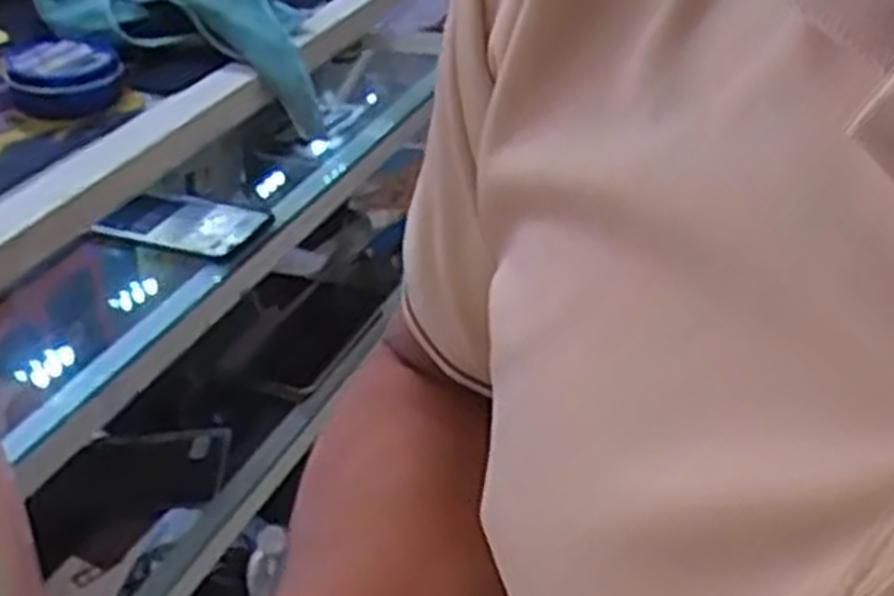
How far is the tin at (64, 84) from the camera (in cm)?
61.4
